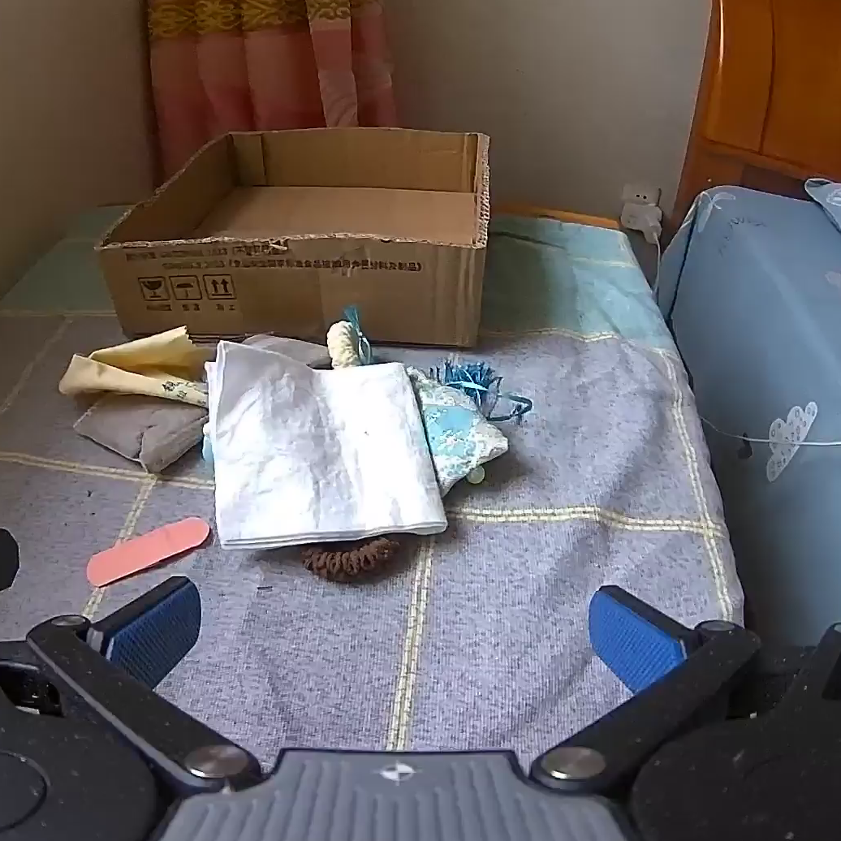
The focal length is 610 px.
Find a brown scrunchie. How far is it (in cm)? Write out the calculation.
Pixel: (338, 562)
Edge pixels: (304, 566), (398, 554)
Span in pixels = sqrt((398 - 304)**2 + (566 - 554)**2) = 95 px
Actual span ~ 4.2 cm
Distance from the camera = focal length * actual span / span in pixels = 610 * 4.2 / 95 = 27.0 cm
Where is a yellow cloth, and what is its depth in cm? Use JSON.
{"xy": [162, 364], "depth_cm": 34.3}
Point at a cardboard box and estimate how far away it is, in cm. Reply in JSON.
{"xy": [247, 243], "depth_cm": 33.8}
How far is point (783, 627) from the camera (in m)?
0.613
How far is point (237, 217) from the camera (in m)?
0.496
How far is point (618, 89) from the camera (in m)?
1.000
